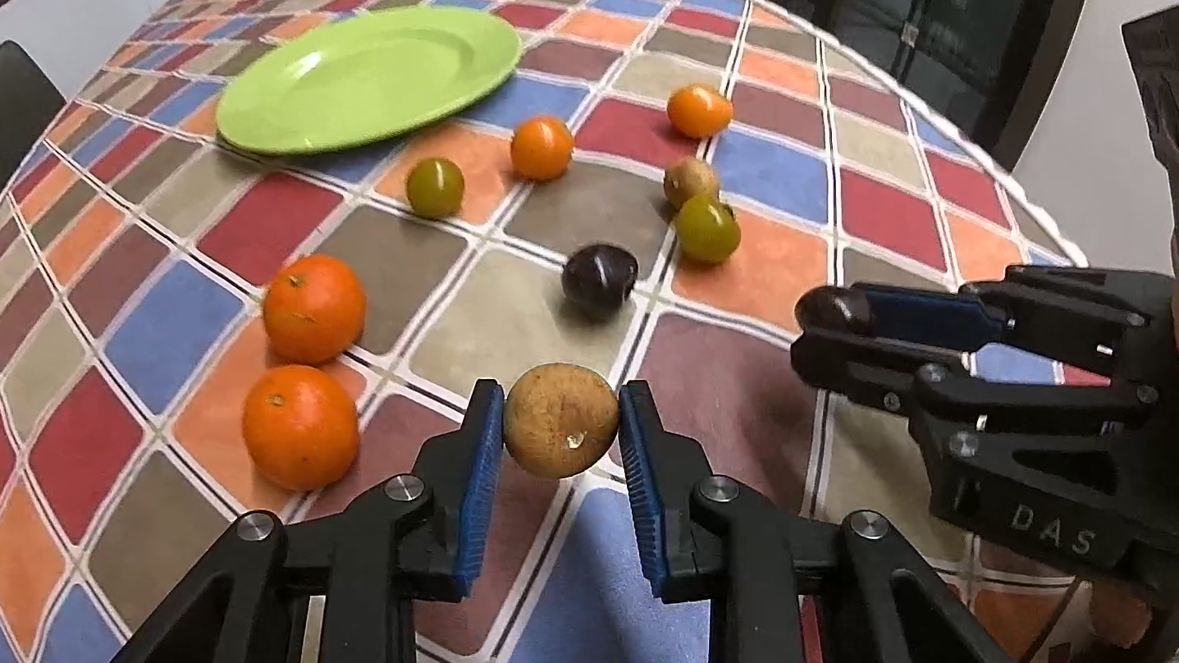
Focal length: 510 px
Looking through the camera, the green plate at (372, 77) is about 32.4cm away.
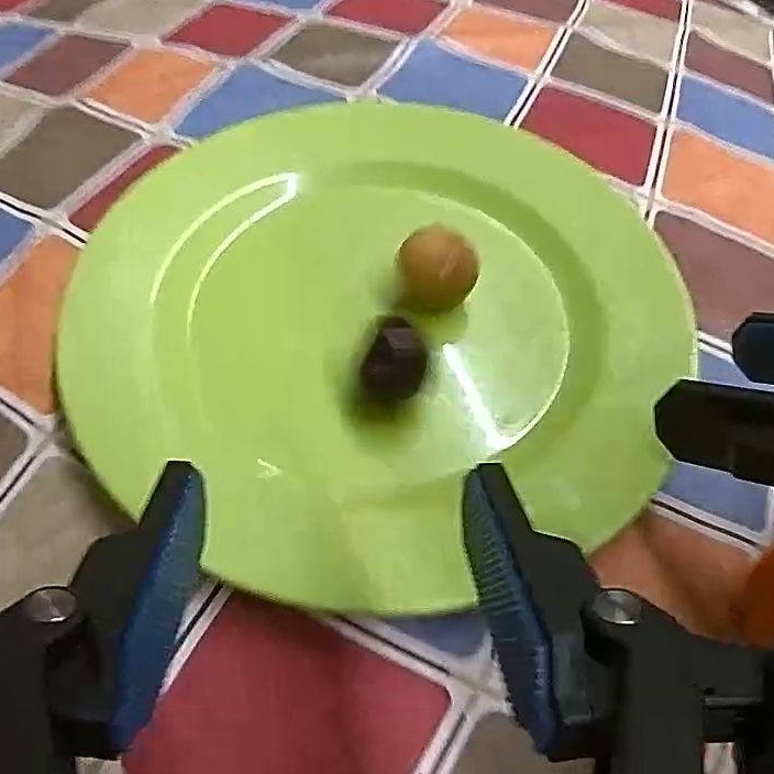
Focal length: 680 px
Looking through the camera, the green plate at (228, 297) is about 24.1cm away.
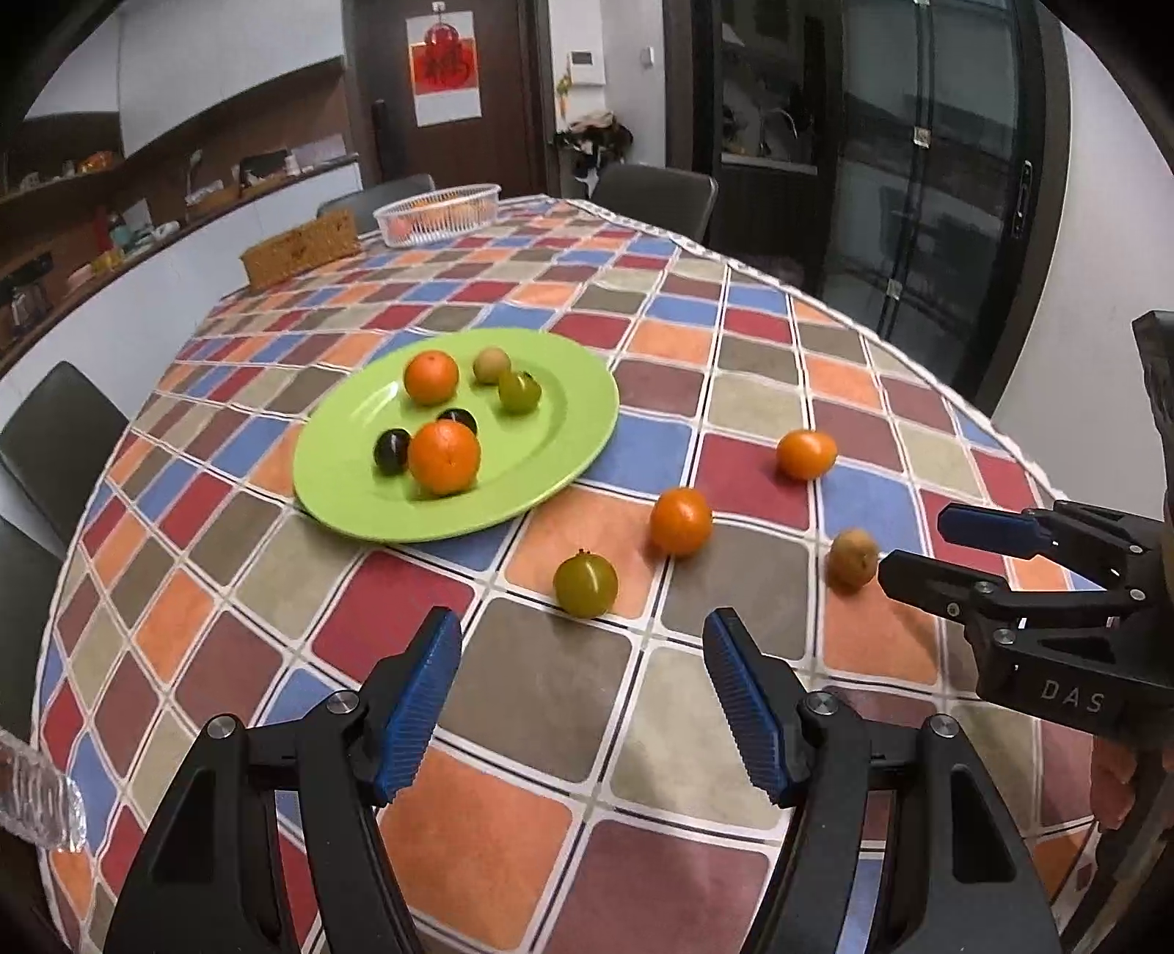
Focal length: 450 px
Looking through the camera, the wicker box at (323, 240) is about 69.0cm away.
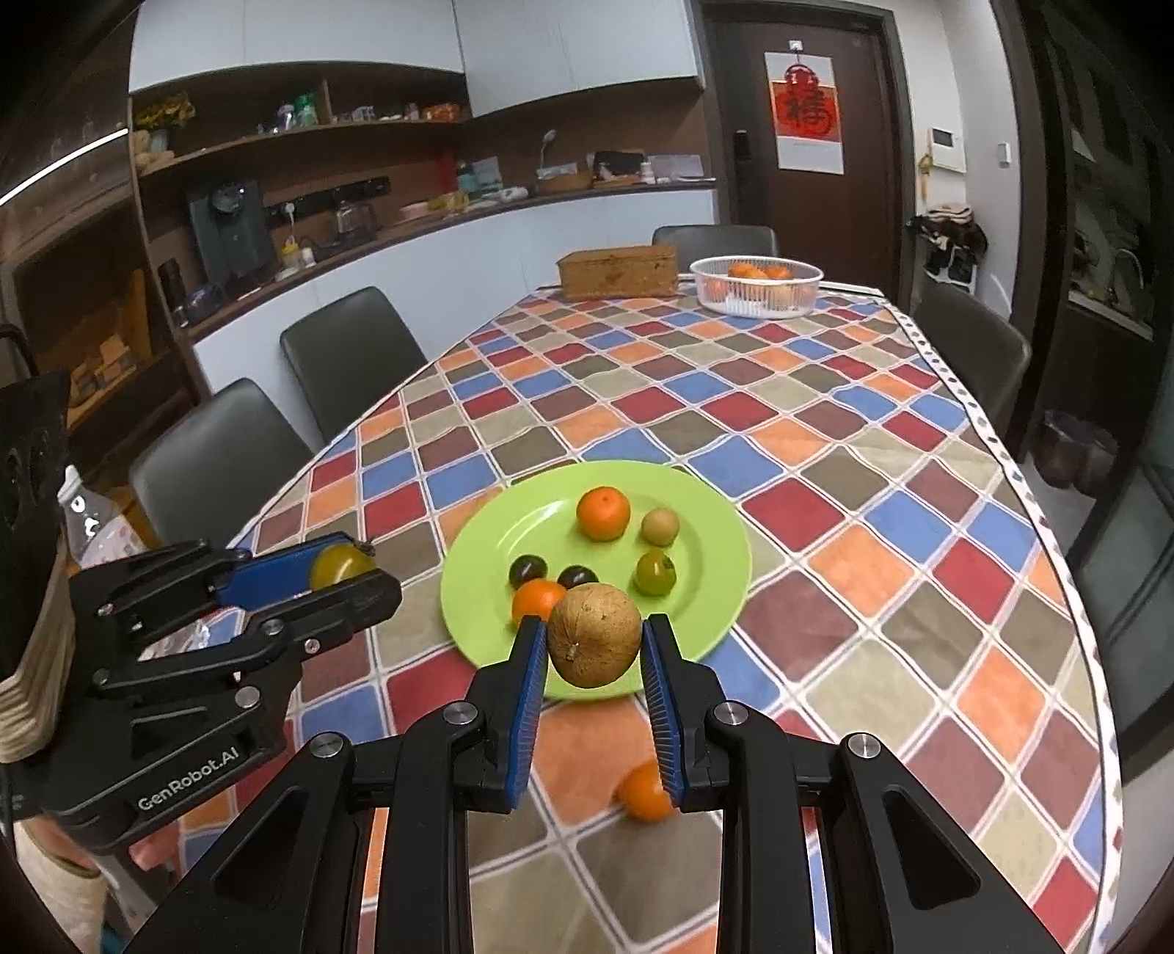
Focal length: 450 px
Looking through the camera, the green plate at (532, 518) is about 36.6cm away.
